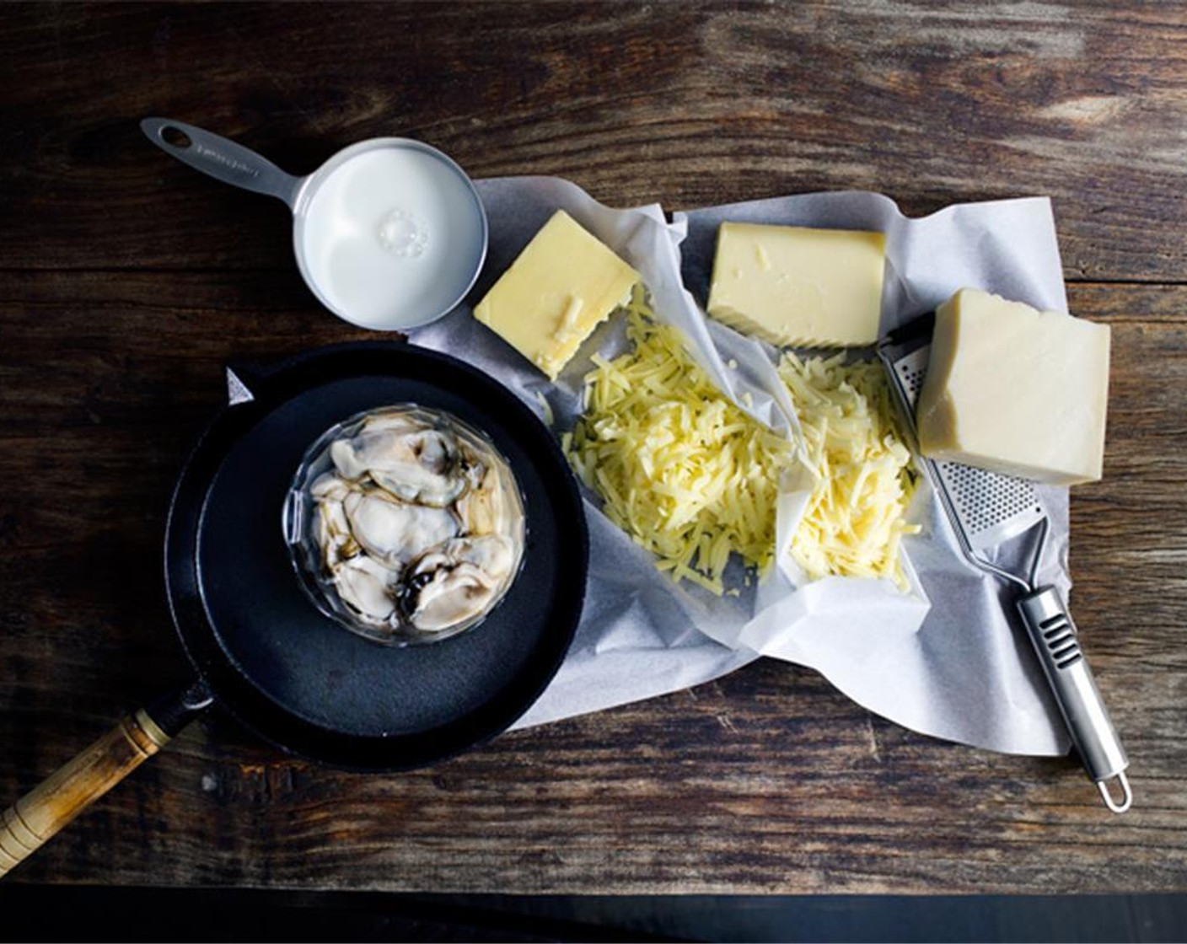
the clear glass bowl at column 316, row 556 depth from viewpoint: 0.74 metres
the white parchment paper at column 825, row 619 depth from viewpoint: 0.81 metres
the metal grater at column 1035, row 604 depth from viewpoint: 0.82 metres
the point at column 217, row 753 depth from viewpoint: 0.83 metres
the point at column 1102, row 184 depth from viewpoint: 0.85 metres
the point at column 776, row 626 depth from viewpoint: 0.80 metres
